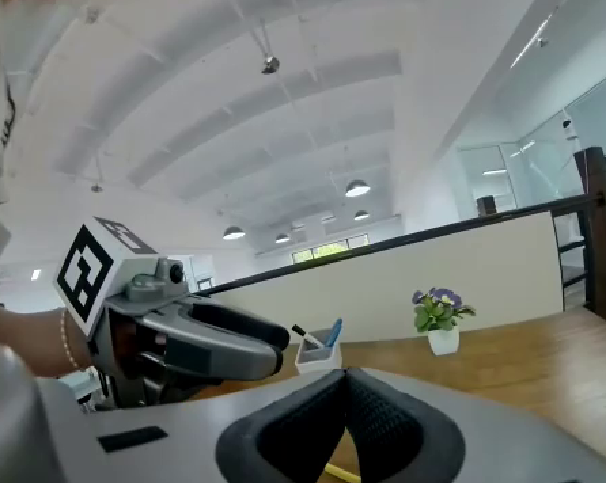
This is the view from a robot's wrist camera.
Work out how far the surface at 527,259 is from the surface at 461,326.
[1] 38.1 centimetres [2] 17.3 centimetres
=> [1]
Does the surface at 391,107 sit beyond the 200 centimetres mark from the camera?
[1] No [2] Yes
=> [2]
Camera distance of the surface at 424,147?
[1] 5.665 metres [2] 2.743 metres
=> [2]
